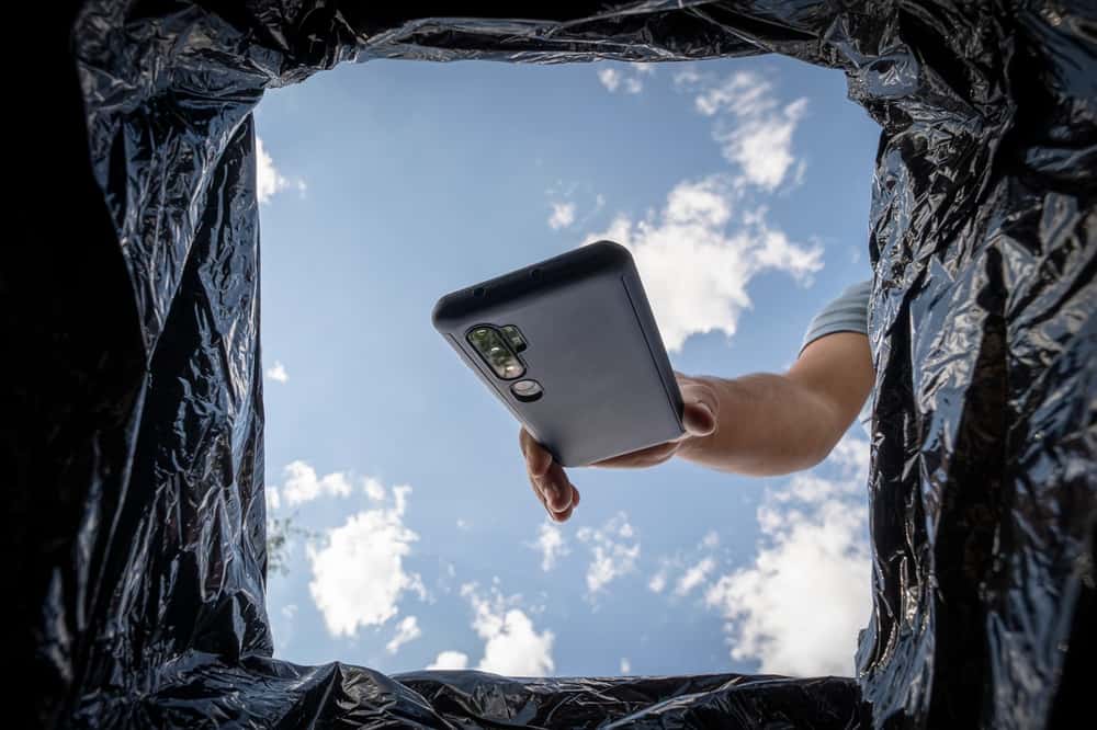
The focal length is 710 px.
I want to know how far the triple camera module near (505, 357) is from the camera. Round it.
29 cm.

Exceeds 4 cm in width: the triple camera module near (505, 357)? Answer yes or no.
No.

